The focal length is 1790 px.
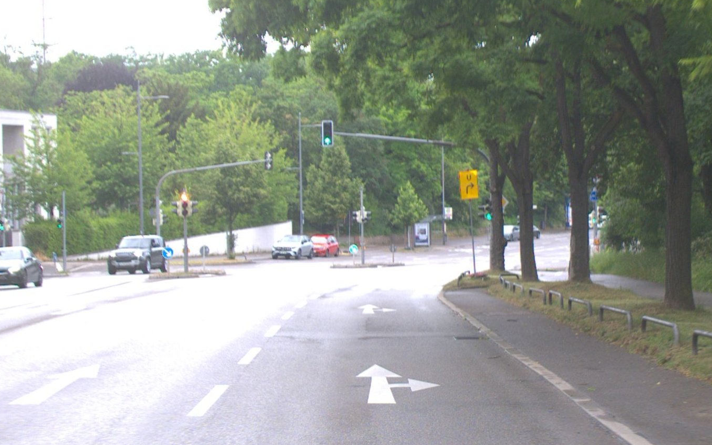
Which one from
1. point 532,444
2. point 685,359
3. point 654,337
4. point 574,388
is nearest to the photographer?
point 532,444

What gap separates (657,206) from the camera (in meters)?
59.1

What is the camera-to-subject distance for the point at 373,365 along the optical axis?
22454mm

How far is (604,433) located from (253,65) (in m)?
16.6

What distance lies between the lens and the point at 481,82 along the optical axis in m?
39.7

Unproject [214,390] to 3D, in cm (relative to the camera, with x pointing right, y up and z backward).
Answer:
(-146, -173, -1863)

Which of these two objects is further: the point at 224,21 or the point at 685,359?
the point at 224,21

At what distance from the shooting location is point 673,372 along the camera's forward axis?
20.0 metres

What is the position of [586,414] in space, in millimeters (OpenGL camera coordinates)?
(2046, -1693, -15895)

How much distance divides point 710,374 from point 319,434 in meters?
5.87

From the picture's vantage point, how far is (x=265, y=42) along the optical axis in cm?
2549

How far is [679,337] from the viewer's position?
23133 millimetres

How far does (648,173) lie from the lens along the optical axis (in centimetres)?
6912

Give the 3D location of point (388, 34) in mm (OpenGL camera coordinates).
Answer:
(656, 3808, -36688)

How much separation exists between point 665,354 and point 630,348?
6.83ft

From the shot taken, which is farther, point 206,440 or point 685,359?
point 685,359

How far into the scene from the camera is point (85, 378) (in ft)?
66.4

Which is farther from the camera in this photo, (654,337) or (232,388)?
(654,337)

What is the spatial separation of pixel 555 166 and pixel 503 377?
1409 inches

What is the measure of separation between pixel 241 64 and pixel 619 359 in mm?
10125

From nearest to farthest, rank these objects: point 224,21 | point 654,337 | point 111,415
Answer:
point 111,415
point 654,337
point 224,21

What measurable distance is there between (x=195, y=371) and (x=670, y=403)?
6764 mm

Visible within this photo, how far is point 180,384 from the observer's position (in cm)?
1944
